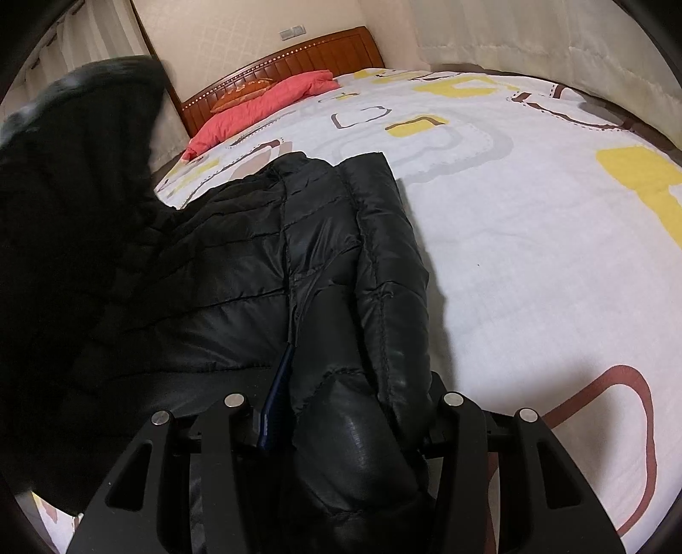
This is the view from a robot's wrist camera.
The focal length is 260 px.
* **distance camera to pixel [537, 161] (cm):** 17
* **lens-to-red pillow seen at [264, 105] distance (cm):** 100
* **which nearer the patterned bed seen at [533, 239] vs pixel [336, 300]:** pixel [336, 300]
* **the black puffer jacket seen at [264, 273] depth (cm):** 15
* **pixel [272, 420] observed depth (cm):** 7
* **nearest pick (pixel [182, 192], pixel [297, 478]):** pixel [297, 478]
